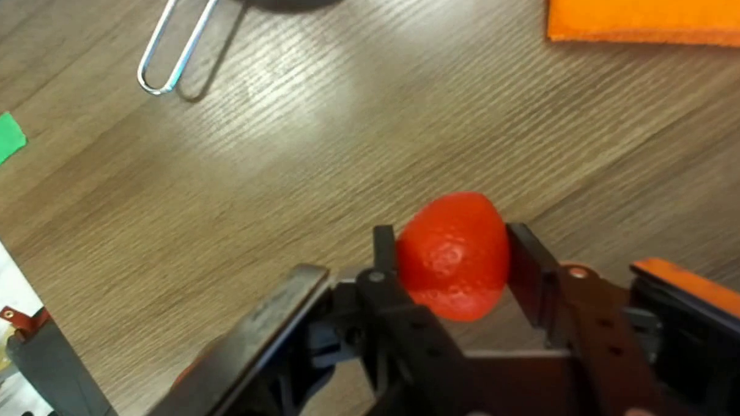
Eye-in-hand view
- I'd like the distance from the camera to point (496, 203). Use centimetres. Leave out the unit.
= 25.8
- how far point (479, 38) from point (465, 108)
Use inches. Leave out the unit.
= 1.5
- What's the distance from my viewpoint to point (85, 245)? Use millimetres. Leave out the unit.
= 296
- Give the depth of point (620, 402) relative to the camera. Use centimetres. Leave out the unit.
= 7.2
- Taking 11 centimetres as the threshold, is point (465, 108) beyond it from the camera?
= yes
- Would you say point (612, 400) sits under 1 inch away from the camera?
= no
